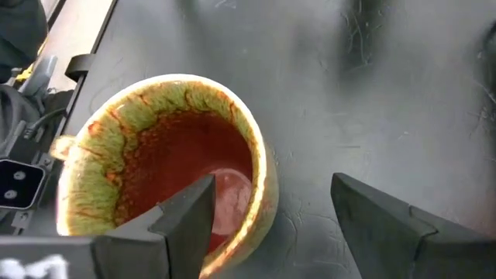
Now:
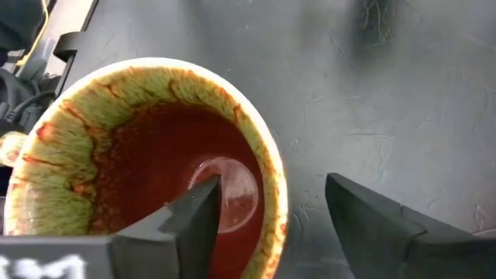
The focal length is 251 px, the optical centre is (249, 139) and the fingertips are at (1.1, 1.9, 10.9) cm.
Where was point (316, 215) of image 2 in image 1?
[309, 220]
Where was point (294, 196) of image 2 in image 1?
[289, 204]
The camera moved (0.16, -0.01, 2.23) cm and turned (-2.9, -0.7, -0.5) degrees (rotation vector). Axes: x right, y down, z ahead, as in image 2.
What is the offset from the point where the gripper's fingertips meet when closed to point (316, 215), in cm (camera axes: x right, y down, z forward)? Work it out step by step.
Same point in image 1: (309, 220)
Lens distortion: small
Corrected for the turn = (309, 220) rotated by (2.9, 0.7, 0.5) degrees = (311, 207)
Shift in y = 207 - 215 = -8 px, too small to triangulate
Depth ≈ 17.9 cm
Right of the camera = (x - centre x) × depth / focal length = (316 - 249) × 17.9 / 251 = 4.8 cm
Down from the camera = (y - centre y) × depth / focal length = (215 - 139) × 17.9 / 251 = 5.4 cm
From the fingertips = (right, down, depth) - fingertips = (4.8, 5.4, 17.9) - (1.1, 1.9, 10.9) = (3.7, 3.5, 7.0) cm
Between the fingers? no
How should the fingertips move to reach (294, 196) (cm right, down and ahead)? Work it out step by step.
Same point in image 1: (289, 204)
Lens distortion: small
Corrected for the turn = (289, 204) rotated by (2.9, 0.7, 0.5) degrees = (291, 191)
Shift in y = 191 - 196 = -5 px, too small to triangulate
Depth ≈ 18.8 cm
Right of the camera = (x - centre x) × depth / focal length = (294 - 249) × 18.8 / 251 = 3.4 cm
Down from the camera = (y - centre y) × depth / focal length = (196 - 139) × 18.8 / 251 = 4.3 cm
From the fingertips = (right, down, depth) - fingertips = (3.4, 4.3, 18.8) - (1.1, 1.9, 10.9) = (2.3, 2.4, 7.9) cm
Between the fingers? no
